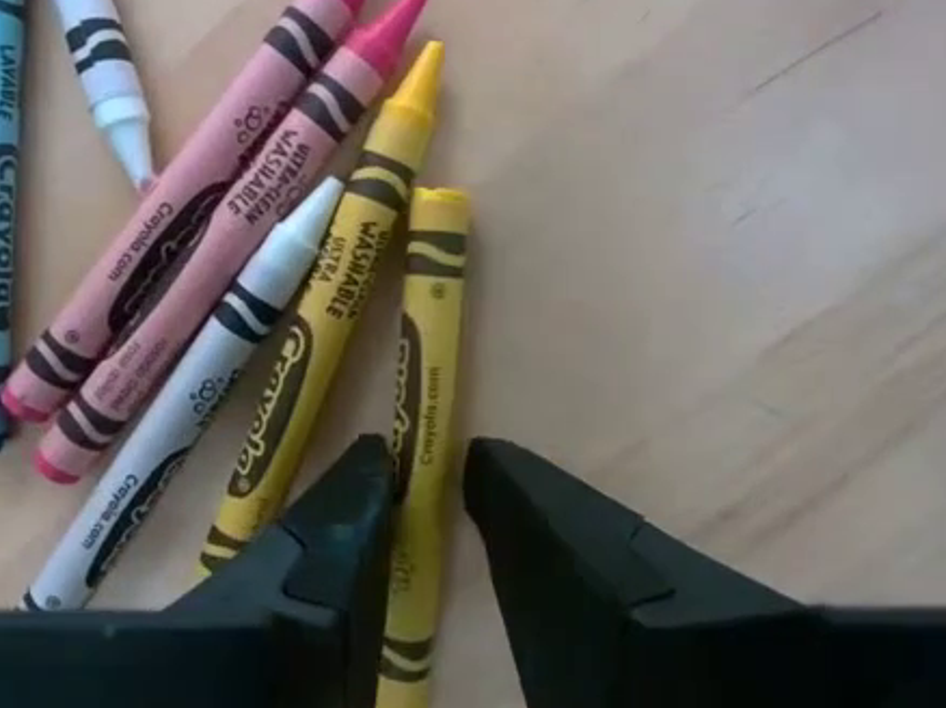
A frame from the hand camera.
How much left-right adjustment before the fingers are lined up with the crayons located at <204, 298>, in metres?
It comes to 0.036 metres to the left.
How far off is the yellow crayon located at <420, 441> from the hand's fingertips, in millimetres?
Around 15 millimetres to the yellow crayon located at <420, 441>.
